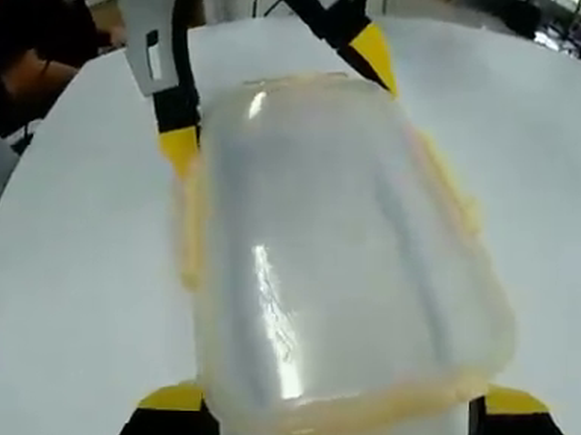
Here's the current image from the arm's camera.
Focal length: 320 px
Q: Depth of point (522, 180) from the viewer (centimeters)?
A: 23 cm
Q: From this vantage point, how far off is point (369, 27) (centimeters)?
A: 16 cm
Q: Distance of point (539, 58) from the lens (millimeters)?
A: 459 mm
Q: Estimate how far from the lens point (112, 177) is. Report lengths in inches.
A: 10 in
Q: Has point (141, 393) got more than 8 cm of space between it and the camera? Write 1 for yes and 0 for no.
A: 1
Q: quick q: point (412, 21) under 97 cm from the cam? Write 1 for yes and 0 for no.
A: 1
